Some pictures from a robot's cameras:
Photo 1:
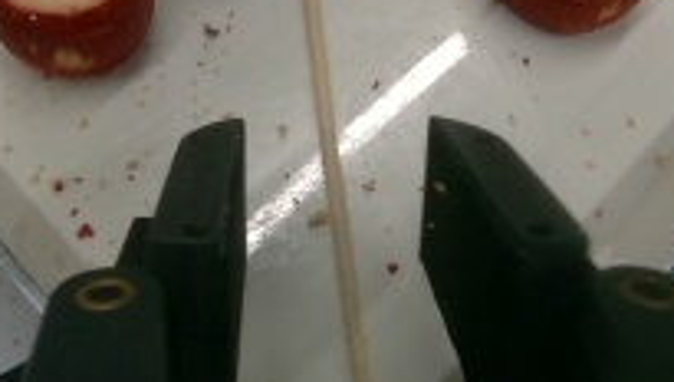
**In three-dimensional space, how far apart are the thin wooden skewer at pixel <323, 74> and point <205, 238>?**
6.9 centimeters

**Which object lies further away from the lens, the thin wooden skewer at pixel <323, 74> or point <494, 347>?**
the thin wooden skewer at pixel <323, 74>

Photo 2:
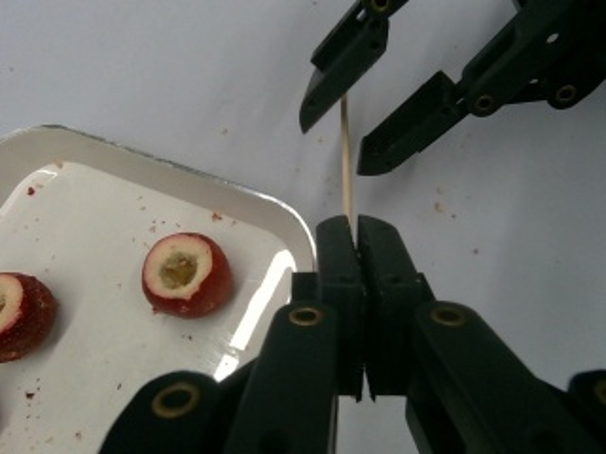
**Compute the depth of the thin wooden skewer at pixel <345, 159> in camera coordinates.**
16.6 centimeters

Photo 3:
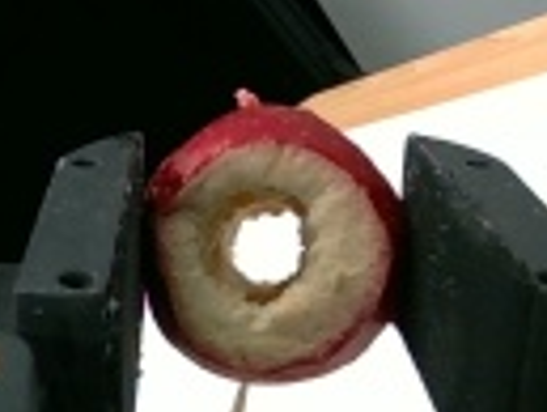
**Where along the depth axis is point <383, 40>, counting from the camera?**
195.0 centimeters

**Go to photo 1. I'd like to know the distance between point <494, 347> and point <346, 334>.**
4.5 centimeters

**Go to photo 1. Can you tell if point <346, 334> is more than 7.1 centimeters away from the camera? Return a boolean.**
true

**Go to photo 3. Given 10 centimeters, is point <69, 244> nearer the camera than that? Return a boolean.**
true

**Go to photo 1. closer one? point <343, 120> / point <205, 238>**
point <205, 238>

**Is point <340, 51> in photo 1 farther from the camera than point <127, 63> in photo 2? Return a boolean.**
false

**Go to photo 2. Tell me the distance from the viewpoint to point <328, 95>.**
13.3 centimeters

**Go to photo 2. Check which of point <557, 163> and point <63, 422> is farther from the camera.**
point <557, 163>

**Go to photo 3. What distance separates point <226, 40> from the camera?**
172.0 centimeters

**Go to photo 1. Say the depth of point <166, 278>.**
6.8 centimeters

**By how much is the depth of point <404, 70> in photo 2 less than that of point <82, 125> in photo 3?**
136.9 centimeters

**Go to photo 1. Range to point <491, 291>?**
7.6 centimeters

